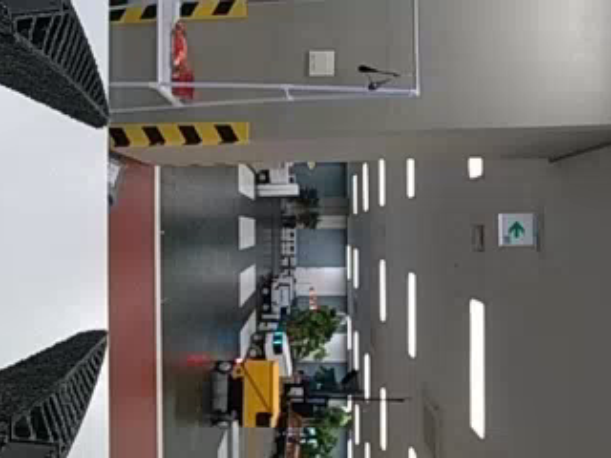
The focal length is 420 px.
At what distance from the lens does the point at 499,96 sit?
6.594ft

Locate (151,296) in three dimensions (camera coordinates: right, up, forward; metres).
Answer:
(-1.083, -0.477, 2.826)

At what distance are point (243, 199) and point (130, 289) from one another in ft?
15.577

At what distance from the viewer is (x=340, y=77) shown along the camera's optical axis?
6.655ft

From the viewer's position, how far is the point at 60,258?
46.1cm

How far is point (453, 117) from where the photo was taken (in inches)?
79.23

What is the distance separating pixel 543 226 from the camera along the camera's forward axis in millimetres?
2938

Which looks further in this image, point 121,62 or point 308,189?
point 308,189

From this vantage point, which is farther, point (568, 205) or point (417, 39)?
point (568, 205)

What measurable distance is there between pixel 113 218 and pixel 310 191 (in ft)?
28.839

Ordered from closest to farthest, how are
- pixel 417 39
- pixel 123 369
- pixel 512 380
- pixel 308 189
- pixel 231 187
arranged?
pixel 417 39 < pixel 123 369 < pixel 512 380 < pixel 231 187 < pixel 308 189

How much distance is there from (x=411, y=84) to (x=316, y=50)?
0.490 metres

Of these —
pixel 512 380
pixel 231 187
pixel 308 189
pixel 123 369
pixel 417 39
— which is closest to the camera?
pixel 417 39

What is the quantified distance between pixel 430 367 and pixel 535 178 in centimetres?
330.6

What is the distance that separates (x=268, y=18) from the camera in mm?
2042

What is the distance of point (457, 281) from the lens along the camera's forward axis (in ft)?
14.958

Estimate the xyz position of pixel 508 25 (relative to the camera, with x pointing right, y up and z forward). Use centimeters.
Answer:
(95.5, 96.2, 201.8)

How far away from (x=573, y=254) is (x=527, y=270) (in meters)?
0.540

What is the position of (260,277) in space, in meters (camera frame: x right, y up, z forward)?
(-1.060, -1.129, 9.562)

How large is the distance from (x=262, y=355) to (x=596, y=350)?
595.5 centimetres

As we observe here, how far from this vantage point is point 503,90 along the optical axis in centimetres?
201.0

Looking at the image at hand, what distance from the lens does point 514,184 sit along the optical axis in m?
3.322

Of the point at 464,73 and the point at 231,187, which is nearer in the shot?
the point at 464,73
